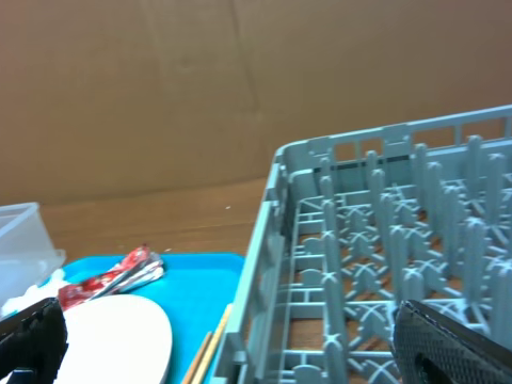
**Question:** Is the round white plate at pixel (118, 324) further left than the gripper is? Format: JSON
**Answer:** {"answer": true}

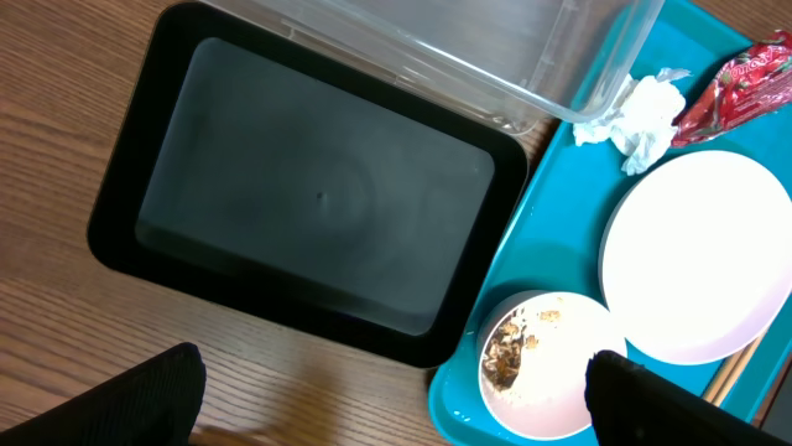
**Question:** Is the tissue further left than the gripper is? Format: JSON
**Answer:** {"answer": false}

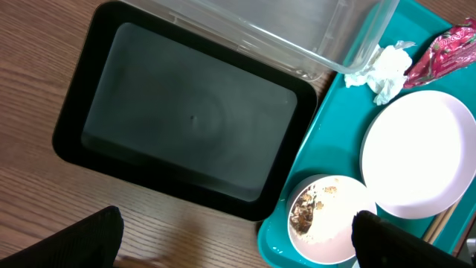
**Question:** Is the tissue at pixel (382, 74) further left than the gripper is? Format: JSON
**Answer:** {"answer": false}

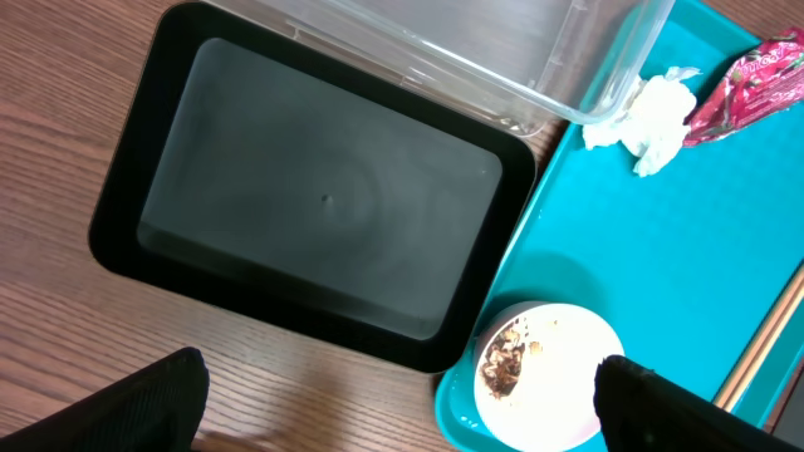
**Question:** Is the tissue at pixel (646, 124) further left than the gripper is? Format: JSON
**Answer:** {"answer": false}

